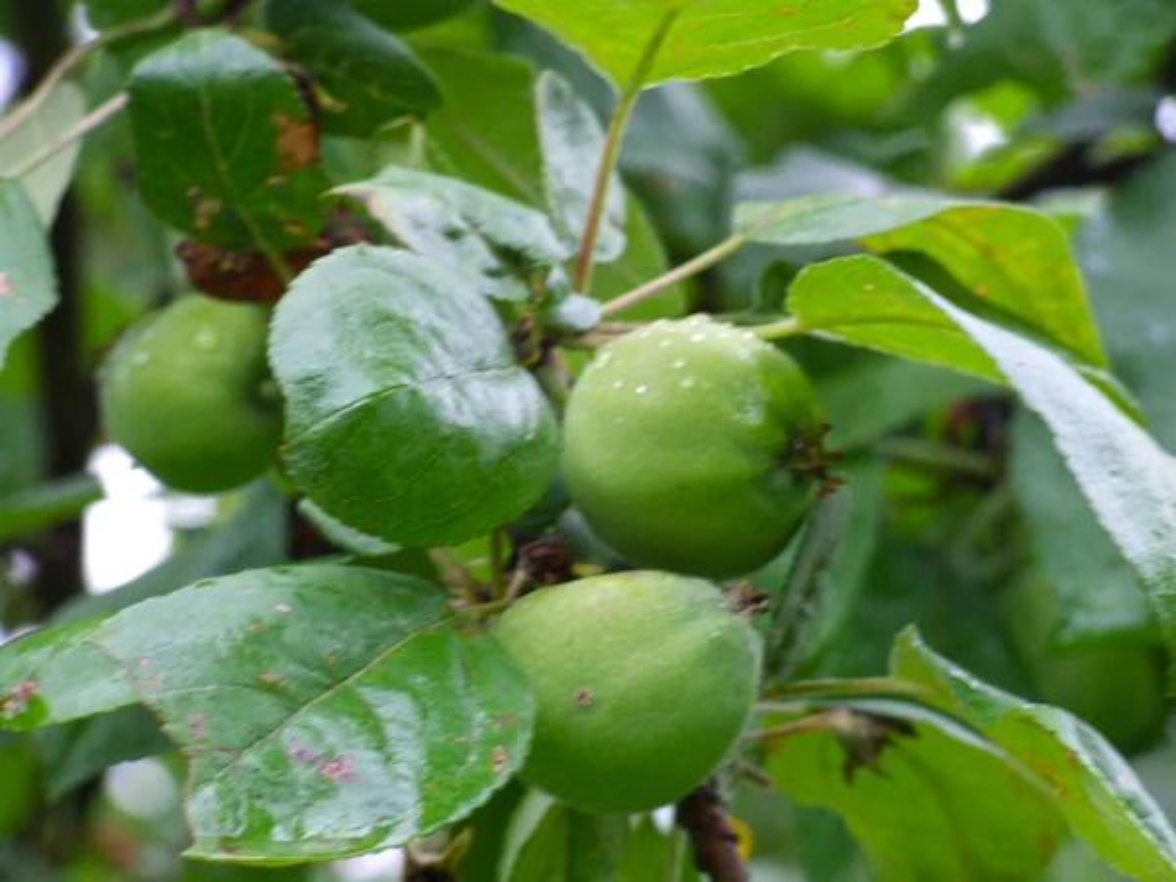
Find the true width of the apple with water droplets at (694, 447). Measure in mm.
Maybe 40 millimeters.

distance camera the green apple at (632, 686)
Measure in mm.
Roughly 338 millimeters from the viewpoint.

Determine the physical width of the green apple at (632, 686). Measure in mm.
Around 38 millimeters across.

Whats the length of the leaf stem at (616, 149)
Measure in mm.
I'd guess 49 millimeters.

